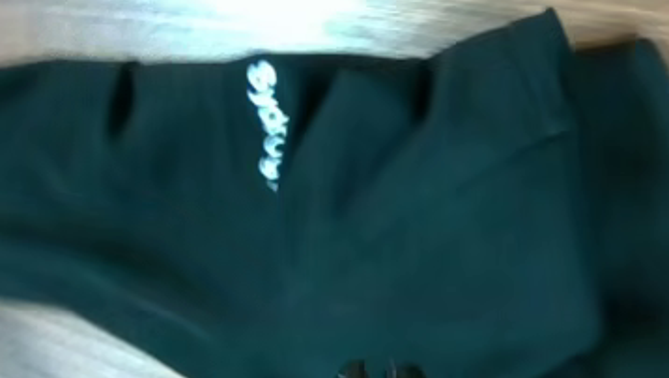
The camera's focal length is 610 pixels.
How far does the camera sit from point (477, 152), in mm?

Looks like 228 millimeters.

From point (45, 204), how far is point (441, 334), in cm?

About 22.3 centimeters.

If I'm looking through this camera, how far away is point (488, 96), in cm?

Point (488, 96) sits about 22.4 centimeters away.

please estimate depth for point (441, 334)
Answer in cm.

Approximately 25.1 centimeters.

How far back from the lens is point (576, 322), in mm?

Estimated at 227 millimeters.

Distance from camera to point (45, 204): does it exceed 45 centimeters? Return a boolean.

false

